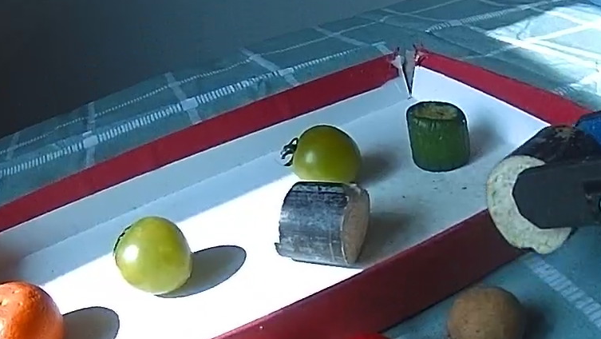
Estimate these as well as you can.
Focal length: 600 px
1. If the wrist camera rolled 180 degrees about its lens axis, on which side of the small brown fruit at (x=484, y=321) would the light green tomato at (x=152, y=253) appear, right or left? Answer in JSON.
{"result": "right"}
2. Would a gripper entering from the left border of the photo reach the small brown fruit at (x=484, y=321) sooner than one entering from the right border? Answer in JSON.
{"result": "no"}
